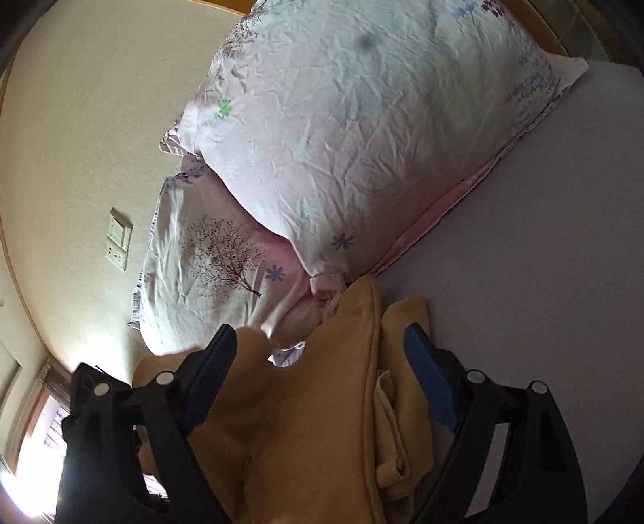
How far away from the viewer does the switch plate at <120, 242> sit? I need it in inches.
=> It's about 20.4in away.
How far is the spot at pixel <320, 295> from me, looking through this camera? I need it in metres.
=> 0.350m, roughly.
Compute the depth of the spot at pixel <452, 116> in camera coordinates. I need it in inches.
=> The camera is 7.0in from the spot at pixel <452, 116>.
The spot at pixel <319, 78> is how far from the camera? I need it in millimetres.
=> The depth is 176mm.
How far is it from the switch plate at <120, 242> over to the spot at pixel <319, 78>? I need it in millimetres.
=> Somewhere around 654mm.
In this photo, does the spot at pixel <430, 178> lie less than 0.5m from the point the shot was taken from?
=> yep
